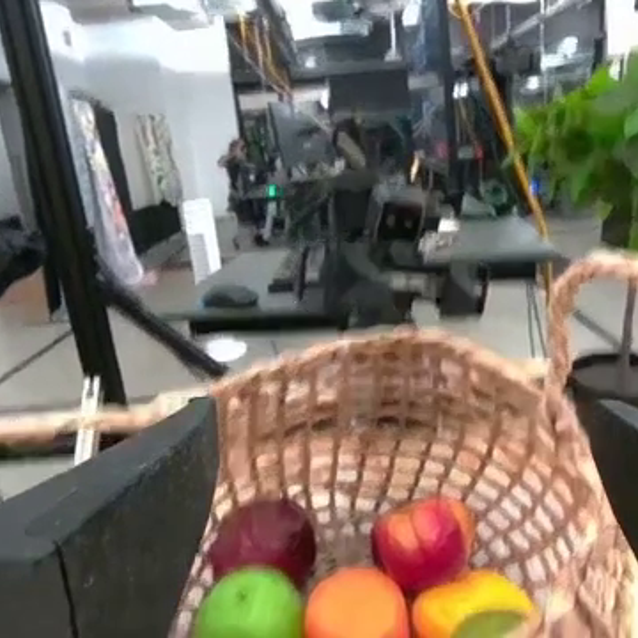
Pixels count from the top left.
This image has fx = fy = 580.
(1) If a scanner bar swept this photo starting at its right side, which would it pass over sooner, the red fruit @ (264, 537) or the red apple @ (426, 532)?
Solution: the red apple
(2) If I crop the image to keep only what lies right of the gripper, will the green pear @ (252, 608) still be in the crop?
Solution: no
(3) Would at least one of these be false in the camera view: 'the red fruit @ (264, 537) is left of the gripper', 'the gripper is right of the red fruit @ (264, 537)'?
Solution: no
(4) Suppose a robot drags the red apple @ (426, 532) a little to the left. Relative to the image, is that away from the centre or toward the centre?
Solution: toward the centre
